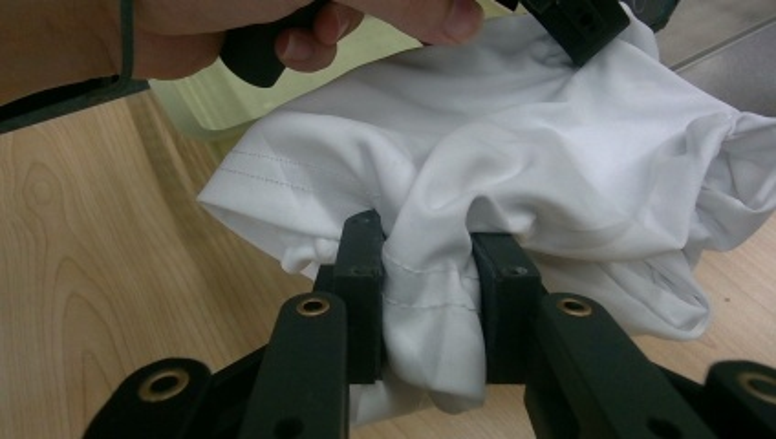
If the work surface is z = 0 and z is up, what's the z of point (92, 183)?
About 0.0 centimeters.

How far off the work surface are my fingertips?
About 11.9 centimeters.

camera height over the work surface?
About 21.2 centimeters.

